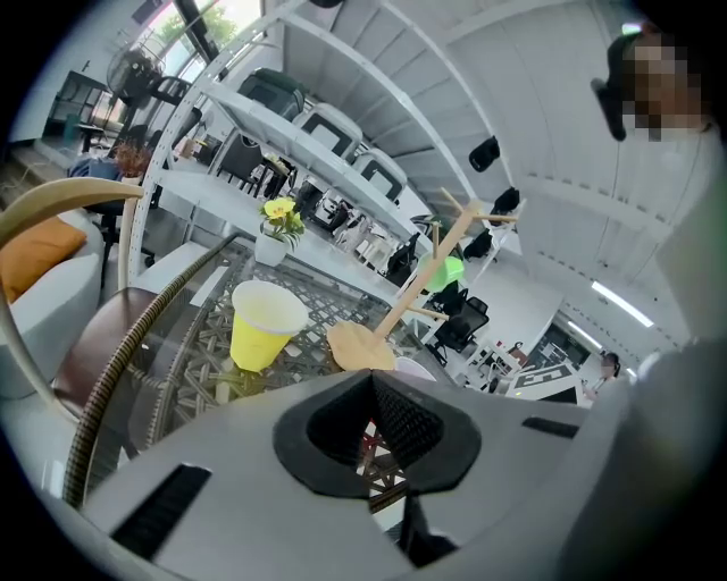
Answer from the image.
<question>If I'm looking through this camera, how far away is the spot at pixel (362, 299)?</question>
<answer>Maybe 62.5 centimeters.</answer>
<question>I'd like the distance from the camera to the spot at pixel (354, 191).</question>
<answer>It's roughly 78.9 centimeters from the lens.</answer>
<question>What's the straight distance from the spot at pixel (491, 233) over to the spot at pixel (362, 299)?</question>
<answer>About 110.5 centimeters.</answer>
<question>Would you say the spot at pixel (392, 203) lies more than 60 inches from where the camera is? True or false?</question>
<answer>False</answer>
